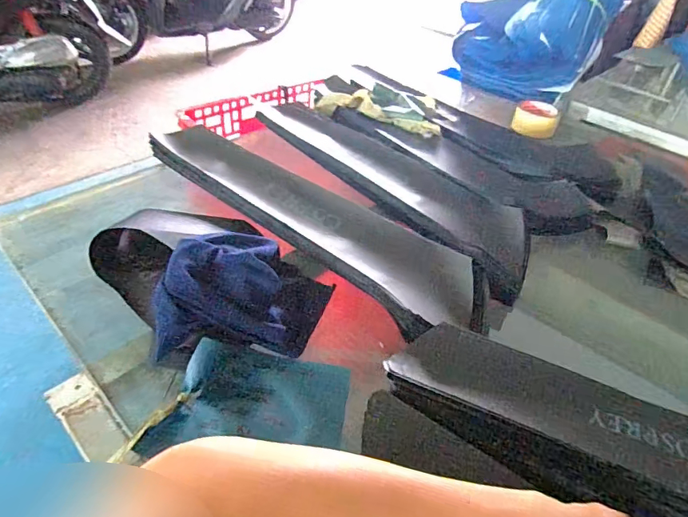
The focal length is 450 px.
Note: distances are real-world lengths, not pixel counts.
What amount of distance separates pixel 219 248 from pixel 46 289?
9.34 inches

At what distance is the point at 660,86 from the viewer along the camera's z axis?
216.2 cm

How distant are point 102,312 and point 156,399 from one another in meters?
0.157

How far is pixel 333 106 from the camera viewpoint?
3.109 ft

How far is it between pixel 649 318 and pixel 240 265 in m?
0.529

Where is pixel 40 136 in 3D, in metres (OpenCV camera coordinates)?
(-1.471, -0.591, 2.193)

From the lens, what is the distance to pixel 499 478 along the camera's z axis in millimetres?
405

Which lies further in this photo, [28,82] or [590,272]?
[28,82]

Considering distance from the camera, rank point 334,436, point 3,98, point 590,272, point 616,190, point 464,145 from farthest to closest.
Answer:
point 3,98, point 464,145, point 616,190, point 590,272, point 334,436

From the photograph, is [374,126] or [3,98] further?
[3,98]

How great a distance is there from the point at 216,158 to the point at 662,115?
233.7 centimetres

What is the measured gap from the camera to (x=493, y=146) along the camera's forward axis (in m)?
0.854

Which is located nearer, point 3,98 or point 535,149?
point 535,149

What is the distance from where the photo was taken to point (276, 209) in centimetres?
65.3

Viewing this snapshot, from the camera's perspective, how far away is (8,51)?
2.183 m

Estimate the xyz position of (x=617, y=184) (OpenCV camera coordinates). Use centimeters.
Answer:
(46.7, -12.6, 77.5)

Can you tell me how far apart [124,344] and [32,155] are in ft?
6.488

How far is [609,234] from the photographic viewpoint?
27.22 inches

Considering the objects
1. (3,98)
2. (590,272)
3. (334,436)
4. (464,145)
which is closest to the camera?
(334,436)

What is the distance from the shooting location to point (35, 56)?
2313mm

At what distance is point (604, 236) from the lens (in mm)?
687

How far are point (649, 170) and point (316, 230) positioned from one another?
640 millimetres

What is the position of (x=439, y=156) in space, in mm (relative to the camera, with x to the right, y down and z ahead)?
(179, -190, 847)
